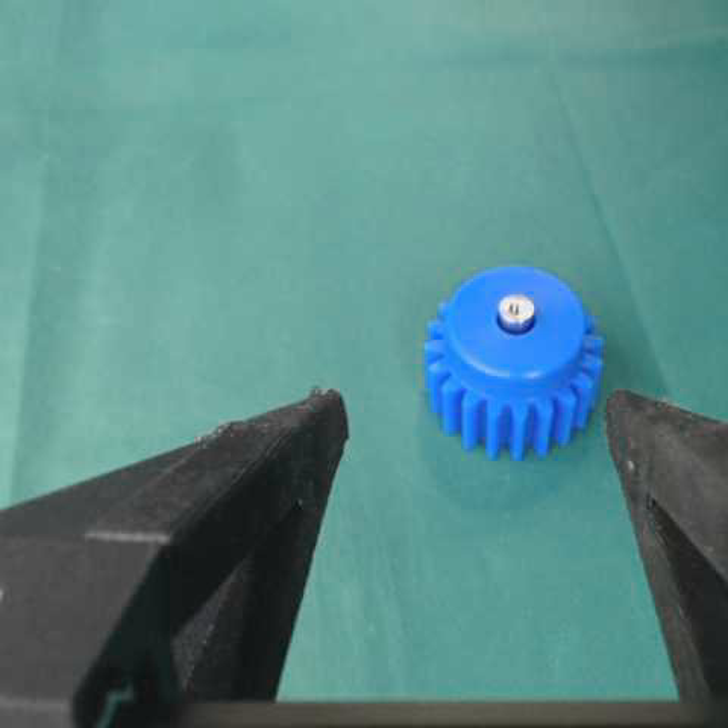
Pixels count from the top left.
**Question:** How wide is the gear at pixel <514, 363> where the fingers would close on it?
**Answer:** About 6.2 cm.

